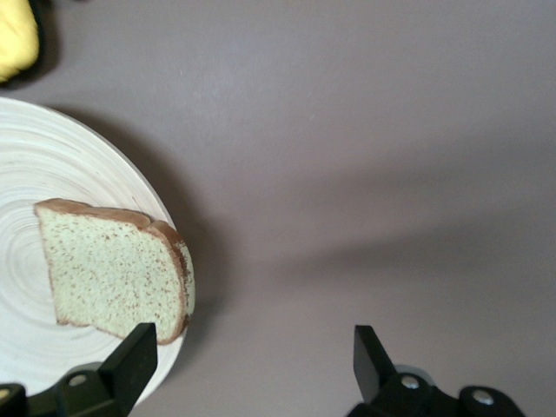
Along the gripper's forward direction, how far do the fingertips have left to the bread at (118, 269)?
Close to 10.2 cm.

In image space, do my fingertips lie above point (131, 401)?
Yes.

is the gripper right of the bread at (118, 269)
Yes

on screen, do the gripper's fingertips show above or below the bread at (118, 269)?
In the frame, the gripper's fingertips are below the bread at (118, 269).

